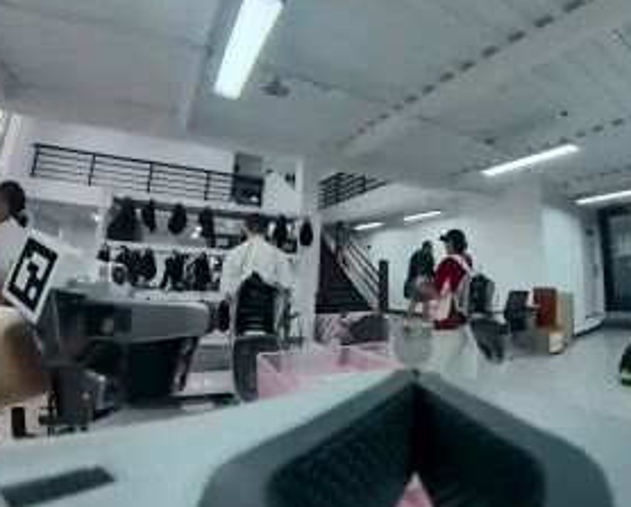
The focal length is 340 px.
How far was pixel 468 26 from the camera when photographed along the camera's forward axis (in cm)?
181.1

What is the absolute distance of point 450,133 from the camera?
351.0 centimetres

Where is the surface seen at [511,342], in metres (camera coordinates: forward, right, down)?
(4.674, 2.919, 1.461)

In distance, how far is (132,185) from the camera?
8209 mm

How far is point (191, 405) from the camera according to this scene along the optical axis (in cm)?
318.2

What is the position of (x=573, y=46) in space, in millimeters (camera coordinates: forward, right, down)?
(1497, 1545, -1302)

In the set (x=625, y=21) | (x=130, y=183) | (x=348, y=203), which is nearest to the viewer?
(x=625, y=21)

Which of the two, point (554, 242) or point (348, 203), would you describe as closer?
point (554, 242)

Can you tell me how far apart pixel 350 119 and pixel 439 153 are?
1.41 meters

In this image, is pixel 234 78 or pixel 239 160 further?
pixel 239 160

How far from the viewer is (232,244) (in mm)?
3589

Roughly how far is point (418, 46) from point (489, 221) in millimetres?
3909

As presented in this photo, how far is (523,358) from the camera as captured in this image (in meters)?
4.19

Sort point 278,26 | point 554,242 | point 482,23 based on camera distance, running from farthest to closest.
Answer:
point 554,242 > point 278,26 > point 482,23

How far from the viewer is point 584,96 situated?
226.8 centimetres

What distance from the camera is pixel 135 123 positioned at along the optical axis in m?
3.57

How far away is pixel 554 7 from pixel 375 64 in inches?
55.46

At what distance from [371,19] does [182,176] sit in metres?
7.66

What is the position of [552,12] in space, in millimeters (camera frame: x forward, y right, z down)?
(1473, 1395, -1516)

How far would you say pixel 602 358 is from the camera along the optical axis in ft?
11.50

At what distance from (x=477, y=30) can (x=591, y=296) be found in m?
5.33

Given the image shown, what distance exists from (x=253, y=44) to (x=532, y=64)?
1.82m

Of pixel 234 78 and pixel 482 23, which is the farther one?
pixel 234 78
